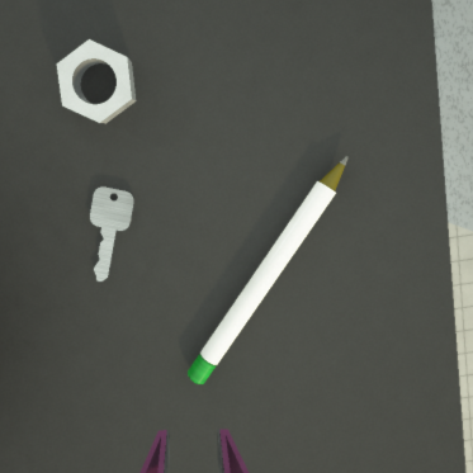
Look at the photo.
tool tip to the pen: 4.0 inches
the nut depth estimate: 8.9 inches
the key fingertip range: 4.7 inches
